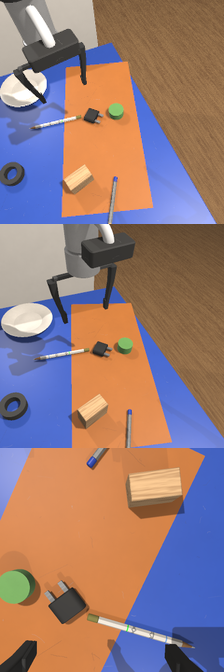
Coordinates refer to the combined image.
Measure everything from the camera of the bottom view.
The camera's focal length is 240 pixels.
Check: the block lies to the left of the end effector?
nope
how far is the block in front of gripper along the direction its pointing
A rough figure will do. Answer in a sentence.
The block lies ahead of the gripper tips, along the gripper axis, by 12 cm.
The charger, left or right of the fingertips, and how much? A rough figure will do. Answer in a sentence.
For the fingers to line up with the charger, the hand should shift 4 cm to the left.
lateral/vertical alignment correction for the cap
A rough figure will do. Answer in a sentence.
Lining the jaws up with the cap requires a translation of 11 cm to the left and 1 cm up.
Does the TCP fall short of the pencil located at 137,631 after 20 cm along its heading?
nope
Is the pointing axis of your fingers within 3 cm of the pencil located at 137,631?
nope
